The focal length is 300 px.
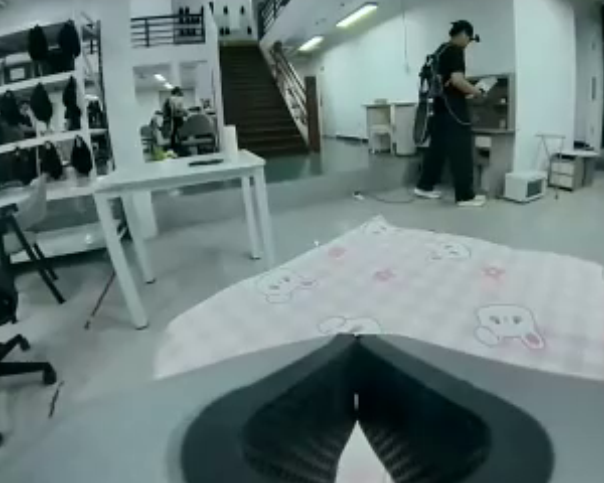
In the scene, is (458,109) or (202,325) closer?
(202,325)

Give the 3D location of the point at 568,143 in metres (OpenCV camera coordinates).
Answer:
(3.507, -1.183, 2.948)

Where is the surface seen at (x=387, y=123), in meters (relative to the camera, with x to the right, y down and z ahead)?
(1.321, -1.836, 4.366)

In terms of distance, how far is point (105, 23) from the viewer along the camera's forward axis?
2.033 meters

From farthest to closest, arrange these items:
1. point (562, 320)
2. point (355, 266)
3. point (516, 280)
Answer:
point (355, 266) > point (516, 280) > point (562, 320)

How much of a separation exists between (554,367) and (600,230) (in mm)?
2675

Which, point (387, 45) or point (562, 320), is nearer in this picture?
point (562, 320)

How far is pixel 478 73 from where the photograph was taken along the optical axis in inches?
107.84

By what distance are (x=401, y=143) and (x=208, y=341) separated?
4289mm

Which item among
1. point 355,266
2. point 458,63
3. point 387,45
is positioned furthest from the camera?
point 387,45

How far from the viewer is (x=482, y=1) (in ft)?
7.657

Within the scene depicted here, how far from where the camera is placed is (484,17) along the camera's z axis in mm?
2397

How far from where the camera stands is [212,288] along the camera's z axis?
195.9cm

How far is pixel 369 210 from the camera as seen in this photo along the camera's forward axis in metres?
2.950

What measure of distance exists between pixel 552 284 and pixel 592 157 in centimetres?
399.5

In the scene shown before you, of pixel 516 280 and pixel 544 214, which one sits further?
pixel 544 214

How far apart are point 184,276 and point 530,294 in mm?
2095

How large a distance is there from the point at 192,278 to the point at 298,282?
5.855 feet

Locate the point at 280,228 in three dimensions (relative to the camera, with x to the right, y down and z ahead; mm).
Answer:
(-192, -116, 2761)

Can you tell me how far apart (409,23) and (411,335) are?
4.709 metres

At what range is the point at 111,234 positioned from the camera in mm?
1373

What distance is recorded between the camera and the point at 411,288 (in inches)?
16.67

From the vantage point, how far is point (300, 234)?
2.608 metres
